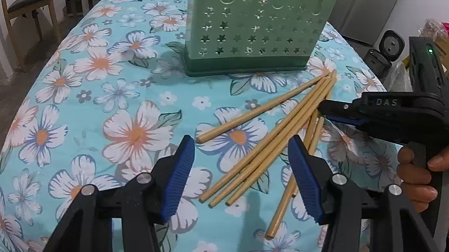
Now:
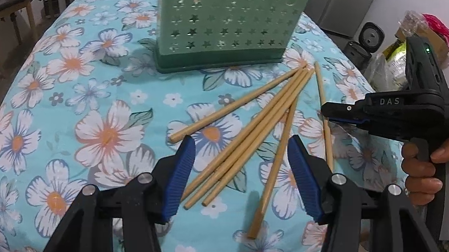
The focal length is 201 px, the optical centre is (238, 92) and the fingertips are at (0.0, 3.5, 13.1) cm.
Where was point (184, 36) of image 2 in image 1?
[213, 42]
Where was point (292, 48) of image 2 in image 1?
[315, 56]
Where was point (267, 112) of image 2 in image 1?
[291, 118]
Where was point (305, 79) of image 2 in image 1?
[328, 88]
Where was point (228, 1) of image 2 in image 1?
[256, 10]
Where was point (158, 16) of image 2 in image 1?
[188, 21]
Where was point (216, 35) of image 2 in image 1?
[244, 41]
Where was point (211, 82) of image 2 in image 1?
[238, 87]
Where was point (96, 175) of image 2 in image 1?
[123, 171]
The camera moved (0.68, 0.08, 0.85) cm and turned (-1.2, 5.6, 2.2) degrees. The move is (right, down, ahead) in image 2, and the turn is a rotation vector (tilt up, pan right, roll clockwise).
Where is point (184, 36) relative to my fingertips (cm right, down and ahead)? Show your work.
Match in image 1: (213, 42)
Lens distortion: small
Without the rotation = (213, 42) rotated by (1.2, -5.6, -2.2) degrees = (191, 38)
Disparity in x = 191 - 184 = 7 px, too small to triangulate
Depth by eye: about 19.7 cm
Right of the camera: about -5.6 cm
Down from the camera: about -5.8 cm
Offset = (right, down, depth) - fingertips = (-5.6, -5.8, 19.7) - (0.0, 3.5, 13.1) = (-5.6, -9.3, 6.6) cm
Between the fingers? no
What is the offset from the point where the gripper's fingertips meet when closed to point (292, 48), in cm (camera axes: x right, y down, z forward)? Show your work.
Match in image 1: (315, 56)
Lens distortion: small
Without the rotation = (315, 56) rotated by (1.2, -5.6, -2.2) degrees = (292, 50)
Disparity in y = 50 - 48 = 2 px, too small to triangulate
Depth by eye: about 33.0 cm
Right of the camera: about 9.1 cm
Down from the camera: about -7.5 cm
Offset = (right, down, depth) - fingertips = (9.1, -7.5, 33.0) - (0.0, 3.5, 13.1) = (9.1, -11.0, 19.9) cm
Between the fingers? no
